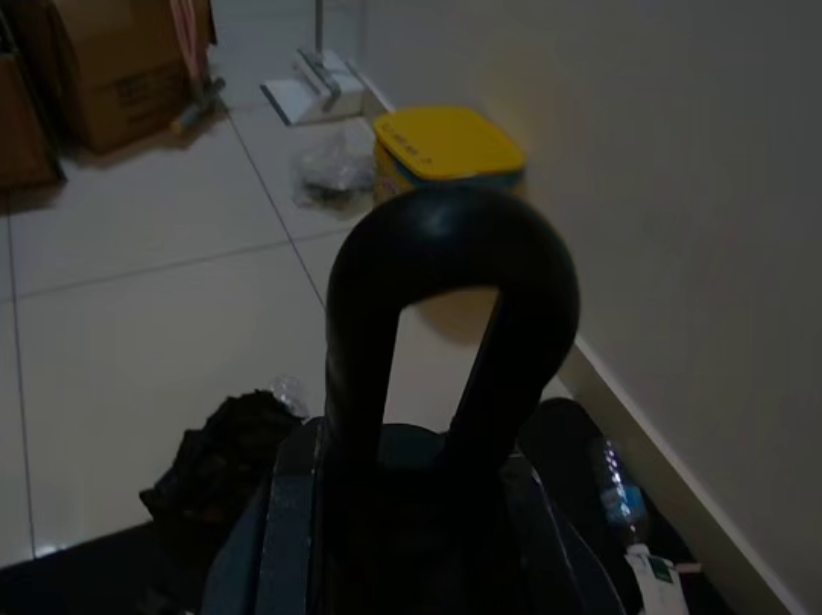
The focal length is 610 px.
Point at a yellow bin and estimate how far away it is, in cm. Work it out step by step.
Pixel: (430, 145)
Edges: (375, 157), (516, 145)
Span in pixels = √((516 - 375)² + (157 - 145)²) = 142 px
True span ≈ 22.3 cm
Depth = focal length · true span / span in pixels = 610 · 22.3 / 142 = 95.8 cm
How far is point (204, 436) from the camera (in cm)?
75.5
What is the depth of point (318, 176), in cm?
119.7
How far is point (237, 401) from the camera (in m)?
0.79
